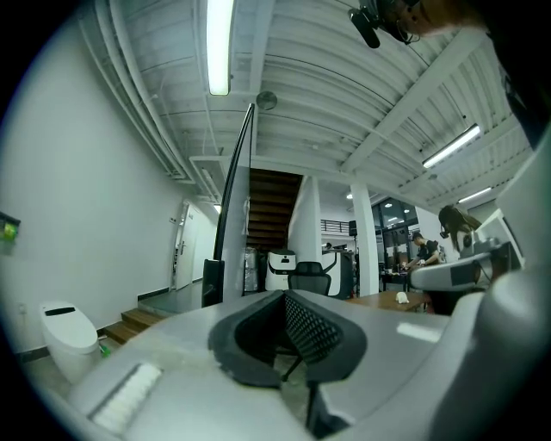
1. Which lies at a shorter distance from the camera: the surface at [266, 227] or the surface at [379, 142]? Answer in a sentence.
I'd say the surface at [379, 142].
2. I need the actual distance from the surface at [368, 152] to the surface at [181, 148], not the on-screen one. (in metres) Answer in a sentence.
It comes to 3.11 m.
3. Measure the straight-line distance from the surface at [193, 136] to the surface at [177, 233]. (in metres) Tell me briefly.
Roughly 2.19 m.
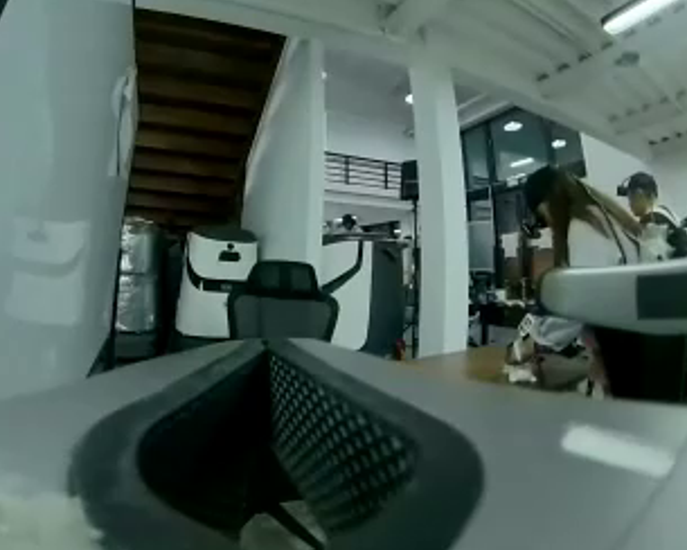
4. Which lies at a shorter distance from the camera: the surface at [372, 323] or the surface at [503, 249]? Answer in a sentence.
I'd say the surface at [372, 323].
5. I need the actual distance from the surface at [372, 323] to the surface at [320, 215], not the on-screen one. (in metres) Answer in a sentence.
It comes to 0.94 m.
6. Measure the straight-line distance from the surface at [16, 188] to the surface at [203, 73]. (in metres) Tell me briefly.
Roughly 2.56 m.
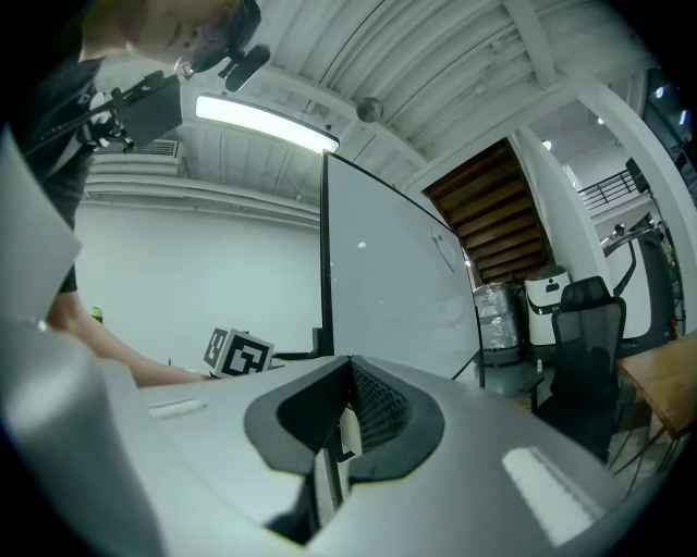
7. Which lies at a shorter distance from the camera: the surface at [460, 260] or the surface at [463, 165]? Answer in a sentence.
I'd say the surface at [460, 260].
8. I need the actual distance from the surface at [463, 165] to the surface at [460, 260], not the on-screen one. (in metres) Answer in a sentence.
It comes to 1.56 m.
9. Measure the straight-line distance from the surface at [265, 259] to the surface at [394, 225]. (in metres) Tell me briefly.
Roughly 1.95 m.
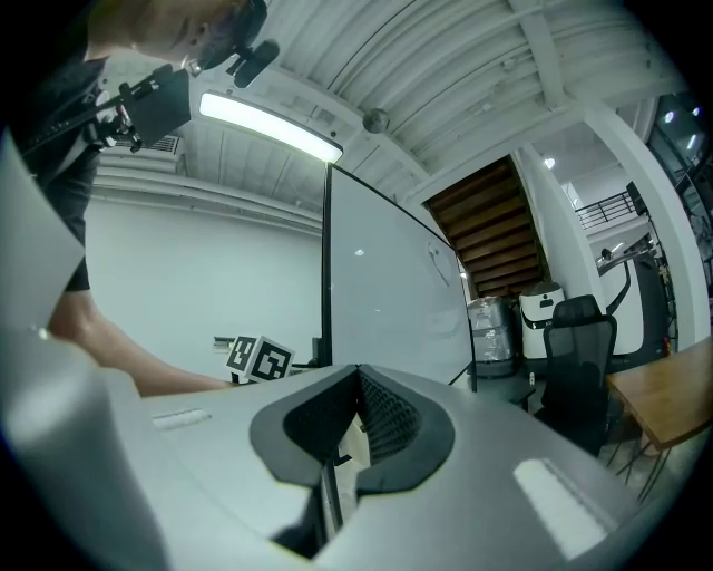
10. Which lies at a shorter distance from the camera: the surface at [321, 194] or the surface at [422, 155]? Answer in a sentence.
I'd say the surface at [422, 155].
11. I need the actual distance from the surface at [321, 194] to the surface at [430, 144], not the on-screen one. (in metres) Answer in a sentence.
It comes to 1.52 m.
12. Measure the straight-line distance from the surface at [422, 155] to the surface at [370, 129]. (in metres) Tell me briefly.
Roughly 0.91 m.
